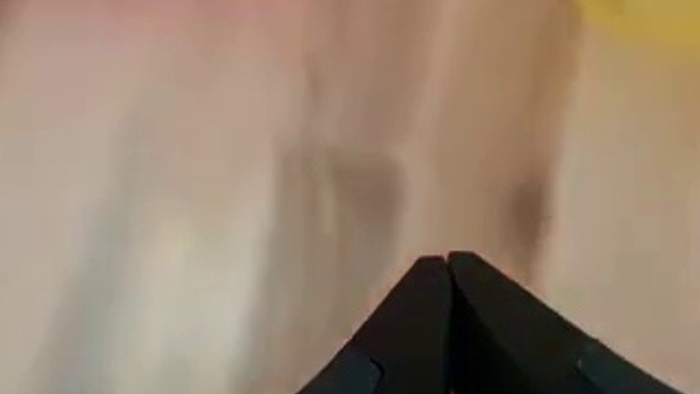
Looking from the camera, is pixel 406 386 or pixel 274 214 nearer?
pixel 406 386

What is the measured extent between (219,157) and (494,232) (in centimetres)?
8.6

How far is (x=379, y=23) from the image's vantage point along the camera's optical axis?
226 mm

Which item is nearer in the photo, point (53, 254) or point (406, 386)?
point (406, 386)

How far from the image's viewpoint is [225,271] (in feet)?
0.687

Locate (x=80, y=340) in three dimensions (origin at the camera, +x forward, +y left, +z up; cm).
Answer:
(20.5, 7.5, -4.0)

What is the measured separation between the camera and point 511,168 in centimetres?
21.7

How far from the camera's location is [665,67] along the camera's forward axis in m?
0.224

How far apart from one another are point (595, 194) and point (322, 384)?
0.169 m

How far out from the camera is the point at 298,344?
0.205 metres

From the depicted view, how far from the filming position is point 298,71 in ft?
0.729

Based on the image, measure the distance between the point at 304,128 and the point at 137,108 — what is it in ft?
0.169

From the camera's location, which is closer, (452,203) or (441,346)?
(441,346)

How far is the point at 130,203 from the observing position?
0.699ft

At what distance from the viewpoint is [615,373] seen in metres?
0.067

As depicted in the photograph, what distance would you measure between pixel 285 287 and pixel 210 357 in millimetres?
28

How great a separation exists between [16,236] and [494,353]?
174mm

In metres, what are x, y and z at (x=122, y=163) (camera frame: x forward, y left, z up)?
(0.215, 0.068, 0.010)

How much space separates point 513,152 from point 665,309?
6.4 centimetres

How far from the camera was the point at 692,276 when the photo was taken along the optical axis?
21.1 centimetres

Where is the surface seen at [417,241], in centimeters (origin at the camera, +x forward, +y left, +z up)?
(21.2, -2.0, -1.3)
